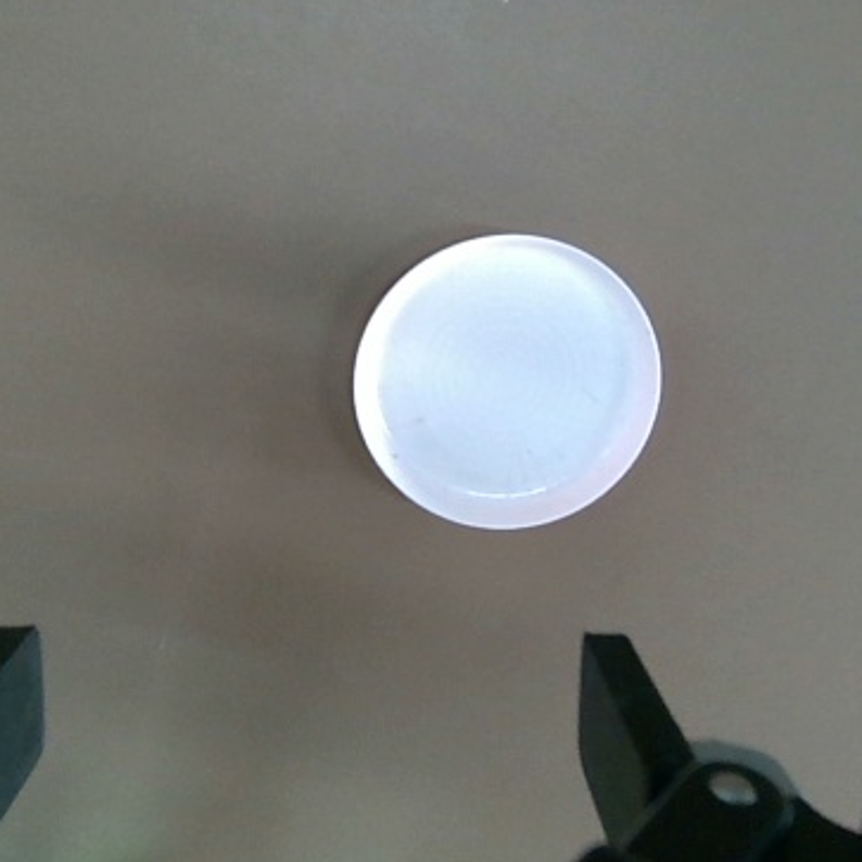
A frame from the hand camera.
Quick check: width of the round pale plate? That'd be about 7.2 inches.
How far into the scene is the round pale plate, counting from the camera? 22.2 inches or so.
